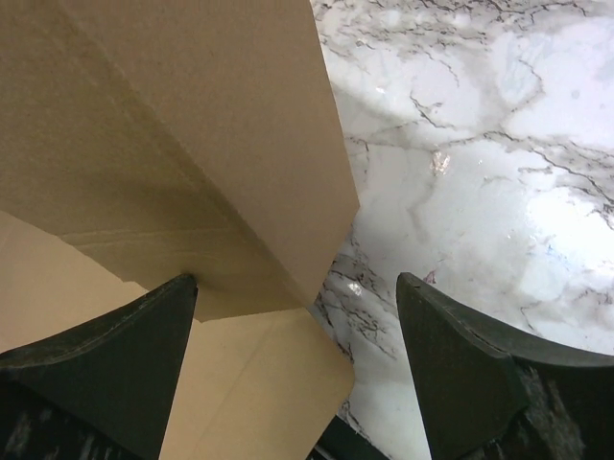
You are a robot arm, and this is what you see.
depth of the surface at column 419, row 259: 0.225 m
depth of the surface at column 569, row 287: 0.195 m
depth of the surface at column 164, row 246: 0.125 m
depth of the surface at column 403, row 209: 0.229 m
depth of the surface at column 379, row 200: 0.235 m
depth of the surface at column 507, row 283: 0.206 m
